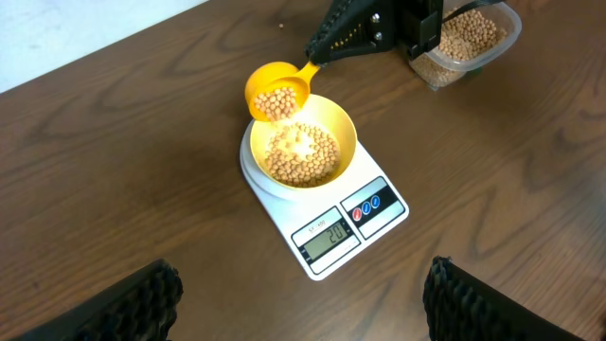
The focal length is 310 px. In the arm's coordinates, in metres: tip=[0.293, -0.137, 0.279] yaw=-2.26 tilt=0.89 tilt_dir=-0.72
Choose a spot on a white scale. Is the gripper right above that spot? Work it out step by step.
White scale: at (333, 218)
Going straight down, the gripper lands at: (293, 302)
Error right in the picture: about 0.047 m
Error up in the picture: about 0.096 m
Picture right, in the arm's axes = (cos(yaw), sin(yaw)) = (cos(-2.26), sin(-2.26)) = (-0.636, -0.772)
Picture up, in the arm's axes = (-sin(yaw), cos(yaw)) = (0.772, -0.636)
Move = error right * picture right + error up * picture up = 0.047 * (-0.636, -0.772) + 0.096 * (0.772, -0.636) = (0.044, -0.097) m
New position = tip + move = (0.293, -0.137) + (0.044, -0.097) = (0.337, -0.234) m
Length of the move = sqrt(0.044^2 + (-0.097)^2) = 0.107 m
Lined up (within 0.02 m)? 0.107 >= 0.02, so no
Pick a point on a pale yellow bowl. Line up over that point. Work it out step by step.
Pale yellow bowl: at (320, 113)
Going straight down, the gripper lands at: (293, 302)
Error right in the picture: about 0.027 m
Error up in the picture: about 0.213 m
Picture right, in the arm's axes = (cos(yaw), sin(yaw)) = (cos(-2.26), sin(-2.26)) = (-0.636, -0.772)
Picture up, in the arm's axes = (-sin(yaw), cos(yaw)) = (0.772, -0.636)
Move = error right * picture right + error up * picture up = 0.027 * (-0.636, -0.772) + 0.213 * (0.772, -0.636) = (0.147, -0.156) m
New position = tip + move = (0.293, -0.137) + (0.147, -0.156) = (0.440, -0.293) m
Length of the move = sqrt(0.147^2 + (-0.156)^2) = 0.214 m
Lined up before moving (within 0.02 m)? 0.214 >= 0.02, so no
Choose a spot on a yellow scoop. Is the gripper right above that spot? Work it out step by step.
Yellow scoop: at (276, 75)
Going straight down, the gripper lands at: (293, 302)
Error right in the picture: about -0.021 m
Error up in the picture: about 0.190 m
Picture right, in the arm's axes = (cos(yaw), sin(yaw)) = (cos(-2.26), sin(-2.26)) = (-0.636, -0.772)
Picture up, in the arm's axes = (-sin(yaw), cos(yaw)) = (0.772, -0.636)
Move = error right * picture right + error up * picture up = -0.021 * (-0.636, -0.772) + 0.190 * (0.772, -0.636) = (0.160, -0.105) m
New position = tip + move = (0.293, -0.137) + (0.160, -0.105) = (0.453, -0.242) m
Length of the move = sqrt(0.160^2 + (-0.105)^2) = 0.191 m
Lined up (within 0.02 m)? 0.191 >= 0.02, so no
